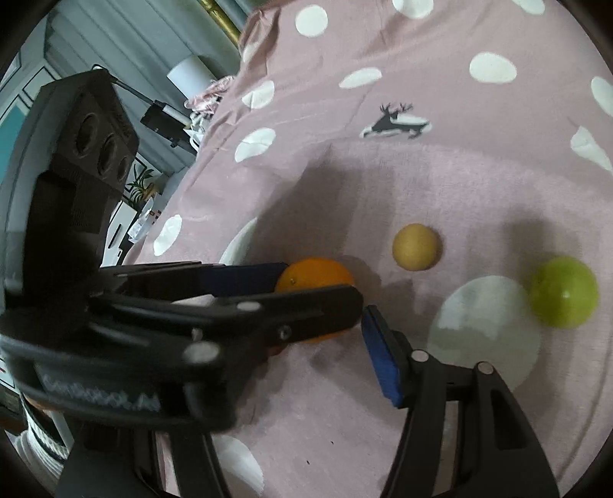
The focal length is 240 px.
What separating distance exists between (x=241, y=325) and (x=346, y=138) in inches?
6.33

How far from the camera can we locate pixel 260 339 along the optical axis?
62mm

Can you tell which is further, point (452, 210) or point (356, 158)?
point (356, 158)

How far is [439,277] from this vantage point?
0.119 m

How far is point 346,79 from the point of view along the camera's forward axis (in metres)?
0.298

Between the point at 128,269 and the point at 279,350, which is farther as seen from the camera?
the point at 279,350

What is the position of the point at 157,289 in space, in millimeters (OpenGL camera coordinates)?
(-79, -21, -105)

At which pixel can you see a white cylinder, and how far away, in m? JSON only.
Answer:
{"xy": [188, 75], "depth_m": 0.694}

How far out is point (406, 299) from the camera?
12.3 cm

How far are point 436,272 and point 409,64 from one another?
1.040 feet

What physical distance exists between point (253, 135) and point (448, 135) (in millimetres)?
276

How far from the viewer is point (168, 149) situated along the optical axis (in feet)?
5.397

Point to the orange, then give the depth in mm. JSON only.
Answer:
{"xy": [316, 278], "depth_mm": 111}

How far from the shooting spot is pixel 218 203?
0.269 meters

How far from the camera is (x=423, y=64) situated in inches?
8.84

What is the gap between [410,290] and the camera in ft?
0.410

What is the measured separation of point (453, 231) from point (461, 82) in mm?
220

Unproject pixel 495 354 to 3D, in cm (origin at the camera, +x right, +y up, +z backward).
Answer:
(9.6, -5.3, -8.3)
